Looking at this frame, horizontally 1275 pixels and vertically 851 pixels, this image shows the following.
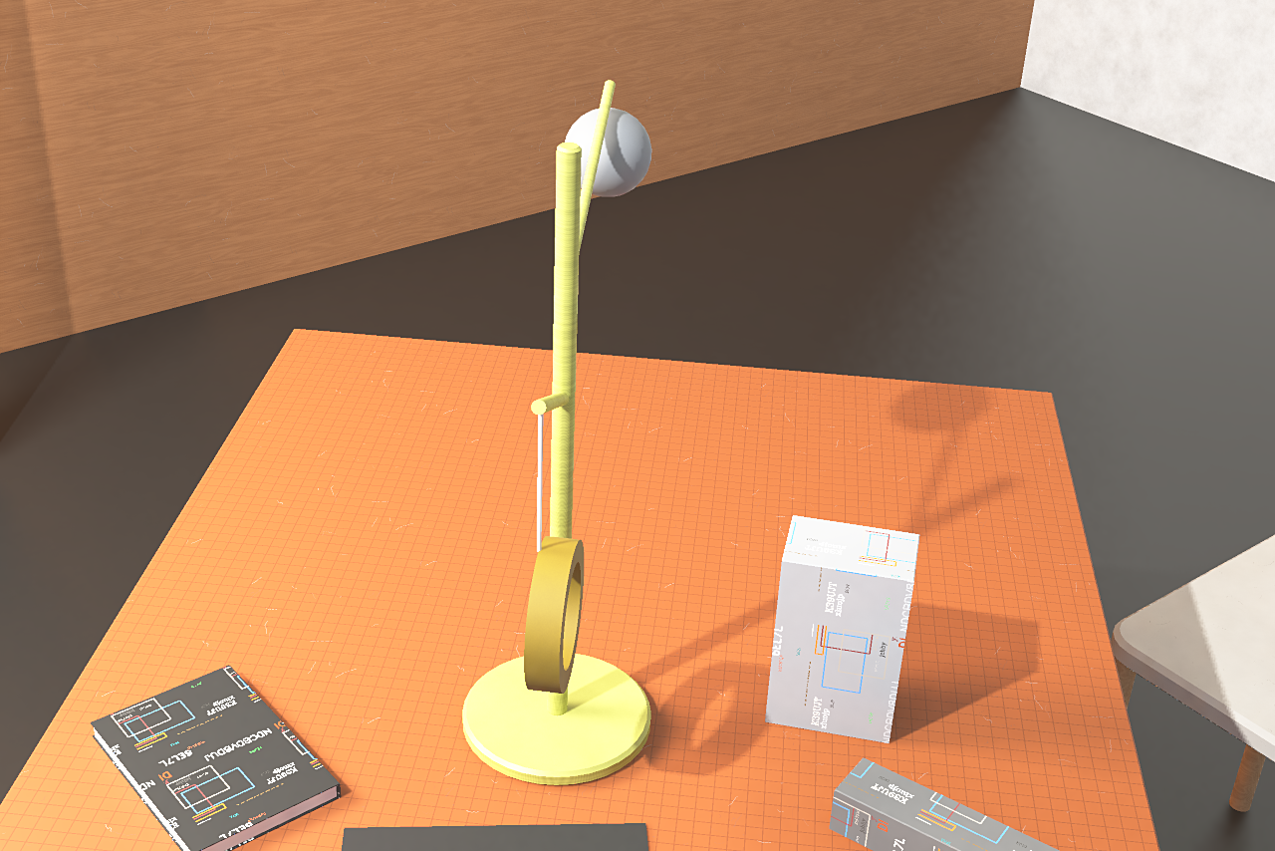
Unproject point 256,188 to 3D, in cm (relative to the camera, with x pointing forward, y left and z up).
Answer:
(341.1, 78.8, 49.0)

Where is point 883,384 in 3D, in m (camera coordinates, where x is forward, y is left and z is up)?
(1.825, -0.272, 0.046)

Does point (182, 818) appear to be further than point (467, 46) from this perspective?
No

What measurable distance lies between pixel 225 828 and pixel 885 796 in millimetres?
477

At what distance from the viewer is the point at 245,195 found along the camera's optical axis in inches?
133.96

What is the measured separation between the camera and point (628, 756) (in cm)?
127.3

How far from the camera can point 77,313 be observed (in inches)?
129.15

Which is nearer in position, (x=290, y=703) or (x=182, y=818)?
(x=182, y=818)

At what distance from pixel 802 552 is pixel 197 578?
558 millimetres

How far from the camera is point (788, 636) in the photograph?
1281 mm

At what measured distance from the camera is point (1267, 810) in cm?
225.7

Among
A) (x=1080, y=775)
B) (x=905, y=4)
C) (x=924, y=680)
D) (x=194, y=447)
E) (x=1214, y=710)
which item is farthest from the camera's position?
(x=905, y=4)

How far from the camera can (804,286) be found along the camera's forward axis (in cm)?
362.3

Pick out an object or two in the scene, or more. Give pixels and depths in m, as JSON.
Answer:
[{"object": "ball", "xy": [616, 151], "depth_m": 1.215}, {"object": "box", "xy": [841, 628], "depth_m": 1.267}]

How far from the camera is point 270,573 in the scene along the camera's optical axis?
4.840 feet

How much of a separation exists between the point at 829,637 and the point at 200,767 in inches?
19.14

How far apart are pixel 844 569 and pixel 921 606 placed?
25.8 cm

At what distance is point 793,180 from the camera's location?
13.613 feet
